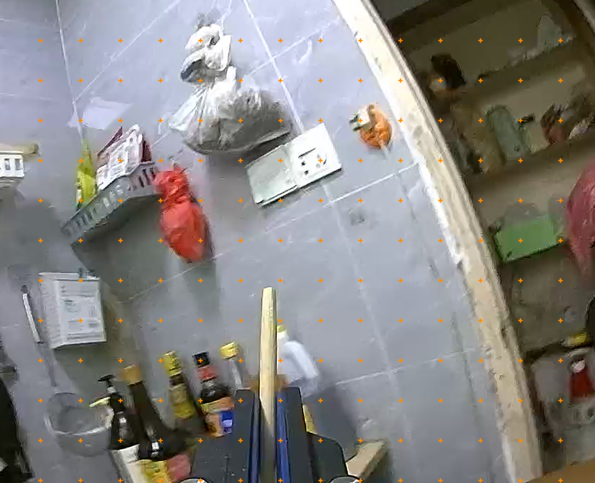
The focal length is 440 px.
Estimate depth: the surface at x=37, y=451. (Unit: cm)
Around 66.6 cm.
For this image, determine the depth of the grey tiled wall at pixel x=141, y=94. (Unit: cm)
Roughly 95.0 cm.
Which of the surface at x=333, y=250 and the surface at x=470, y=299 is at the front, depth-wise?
It's the surface at x=470, y=299.
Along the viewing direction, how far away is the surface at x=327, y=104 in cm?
That's 73.8 cm.
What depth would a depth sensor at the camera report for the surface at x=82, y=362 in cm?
That's 84.4 cm.
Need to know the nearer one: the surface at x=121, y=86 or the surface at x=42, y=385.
the surface at x=42, y=385
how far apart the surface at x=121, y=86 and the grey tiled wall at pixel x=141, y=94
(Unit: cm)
Roughly 8.7 cm in a straight line.
